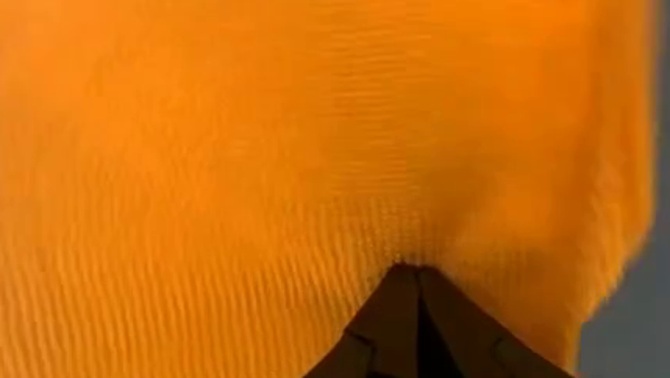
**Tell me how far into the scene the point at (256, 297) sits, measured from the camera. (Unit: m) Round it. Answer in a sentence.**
Relative to the camera, the point at (256, 297) sits at a depth of 0.12m.

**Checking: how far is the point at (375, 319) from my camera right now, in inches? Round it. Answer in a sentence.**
The point at (375, 319) appears at a camera distance of 3in.

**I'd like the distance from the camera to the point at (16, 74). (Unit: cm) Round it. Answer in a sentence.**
The range from the camera to the point at (16, 74) is 11cm.

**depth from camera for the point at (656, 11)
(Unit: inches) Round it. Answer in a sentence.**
The distance from the camera to the point at (656, 11) is 4in.

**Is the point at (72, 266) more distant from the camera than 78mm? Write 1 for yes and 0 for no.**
1

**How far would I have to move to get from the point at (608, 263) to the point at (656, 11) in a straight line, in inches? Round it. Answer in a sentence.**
Measured point to point, the point at (608, 263) and the point at (656, 11) are 2in apart.

